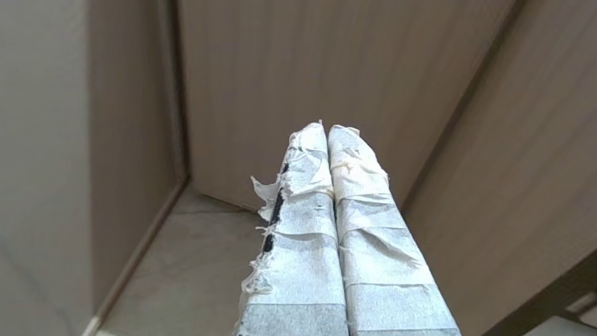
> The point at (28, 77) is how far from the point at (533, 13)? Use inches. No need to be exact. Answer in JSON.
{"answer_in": 21}
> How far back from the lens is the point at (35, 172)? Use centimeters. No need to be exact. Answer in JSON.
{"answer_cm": 53}
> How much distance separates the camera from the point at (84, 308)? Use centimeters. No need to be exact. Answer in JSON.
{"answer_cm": 78}
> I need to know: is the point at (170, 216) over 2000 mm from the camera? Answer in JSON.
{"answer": false}
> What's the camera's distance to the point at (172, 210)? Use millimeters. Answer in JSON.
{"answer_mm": 1021}
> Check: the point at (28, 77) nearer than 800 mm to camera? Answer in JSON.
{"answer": true}
